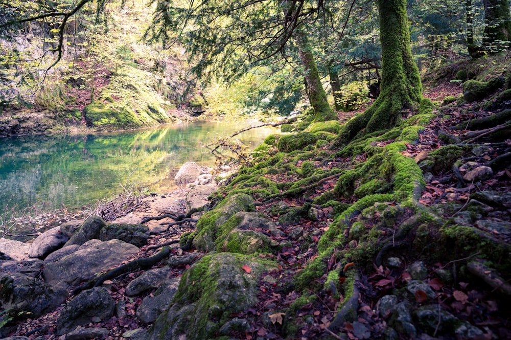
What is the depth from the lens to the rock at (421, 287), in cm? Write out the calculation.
Opposite edges: (406, 288), (434, 292)
True size across the line of sight ≈ 19.7 cm
Apparent size = √((434 − 406)² + (292 − 288)²) = 28 px
Focal length ≈ 280 px
Depth = focal length × true size / apparent size = 280 × 19.7 / 28 = 197.0 cm
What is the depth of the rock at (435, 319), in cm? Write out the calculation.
Opposite edges: (415, 319), (457, 319)
True size across the line of sight ≈ 25.7 cm
Apparent size = 457 − 415 = 42 px
Depth = focal length × true size / apparent size = 280 × 25.7 / 42 = 171.3 cm
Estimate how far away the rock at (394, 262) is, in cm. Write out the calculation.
Opposite edges: (386, 262), (401, 262)
True size across the line of sight ≈ 12.3 cm
Apparent size = 401 − 386 = 15 px
Depth = focal length × true size / apparent size = 280 × 12.3 / 15 = 229.6 cm
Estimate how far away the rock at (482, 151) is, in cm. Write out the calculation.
Opposite edges: (473, 154), (491, 147)
True size across the line of sight ≈ 21.2 cm
Apparent size = √((491 − 473)² + (154 − 147)²) = 19 px
Depth = focal length × true size / apparent size = 280 × 21.2 / 19 = 312.4 cm
